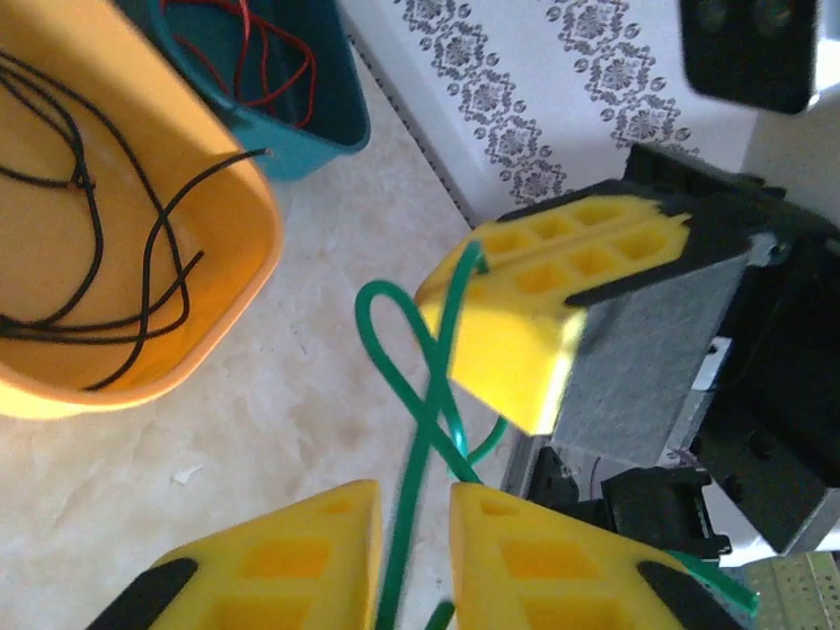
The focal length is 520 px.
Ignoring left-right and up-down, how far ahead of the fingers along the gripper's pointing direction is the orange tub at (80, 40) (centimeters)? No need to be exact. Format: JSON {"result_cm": 21}
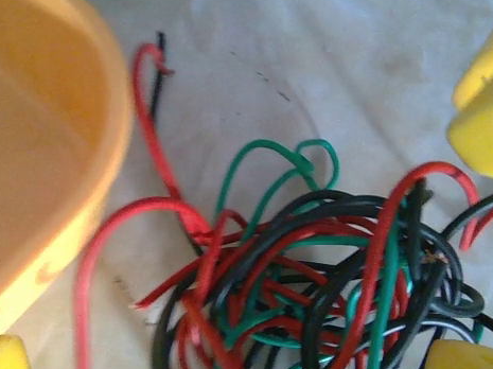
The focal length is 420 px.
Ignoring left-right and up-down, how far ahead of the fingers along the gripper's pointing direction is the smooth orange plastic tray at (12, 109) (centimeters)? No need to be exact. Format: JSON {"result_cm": 10}
